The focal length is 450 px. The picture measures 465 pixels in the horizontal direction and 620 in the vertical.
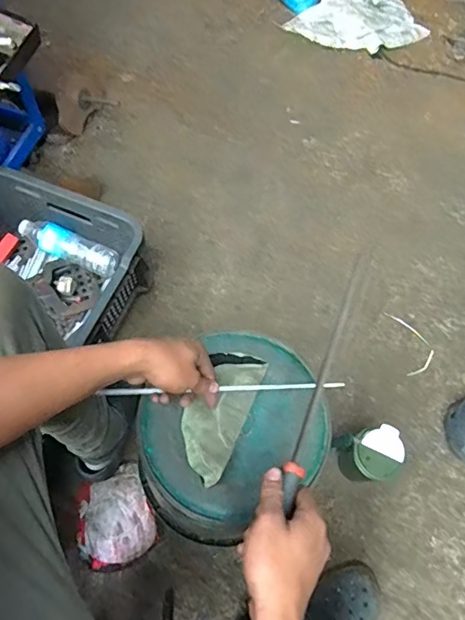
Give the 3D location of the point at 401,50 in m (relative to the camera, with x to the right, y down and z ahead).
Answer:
(0.523, -0.805, 1.405)

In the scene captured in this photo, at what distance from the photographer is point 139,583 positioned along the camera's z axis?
2.578ft

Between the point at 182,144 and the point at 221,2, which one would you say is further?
the point at 221,2

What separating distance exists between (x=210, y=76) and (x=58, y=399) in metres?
1.22

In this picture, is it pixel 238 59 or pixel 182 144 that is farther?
pixel 238 59

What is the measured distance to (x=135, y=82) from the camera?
51.01 inches

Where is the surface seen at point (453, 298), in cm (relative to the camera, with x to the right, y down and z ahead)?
(51.4, -2.7, 105.7)

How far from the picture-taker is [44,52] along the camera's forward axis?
1352 mm

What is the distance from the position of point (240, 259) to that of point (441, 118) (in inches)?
29.92

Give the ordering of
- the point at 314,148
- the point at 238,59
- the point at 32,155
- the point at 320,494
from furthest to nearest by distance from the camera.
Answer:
1. the point at 238,59
2. the point at 314,148
3. the point at 32,155
4. the point at 320,494

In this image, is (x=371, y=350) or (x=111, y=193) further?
(x=111, y=193)

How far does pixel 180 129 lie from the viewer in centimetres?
122.9

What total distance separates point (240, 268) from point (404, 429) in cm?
49.7

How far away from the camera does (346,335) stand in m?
1.04

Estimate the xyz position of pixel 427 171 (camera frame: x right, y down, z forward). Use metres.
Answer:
(0.531, -0.377, 1.233)

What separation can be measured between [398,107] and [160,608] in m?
1.36

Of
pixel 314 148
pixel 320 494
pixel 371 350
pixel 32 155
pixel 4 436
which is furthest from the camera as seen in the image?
pixel 314 148

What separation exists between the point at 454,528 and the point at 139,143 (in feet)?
3.72

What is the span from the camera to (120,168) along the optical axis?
45.82 inches

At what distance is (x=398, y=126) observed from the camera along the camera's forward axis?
1282mm

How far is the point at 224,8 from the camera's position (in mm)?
1475

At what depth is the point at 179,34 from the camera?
139.7 cm

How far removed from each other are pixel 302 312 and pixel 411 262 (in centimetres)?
31.2
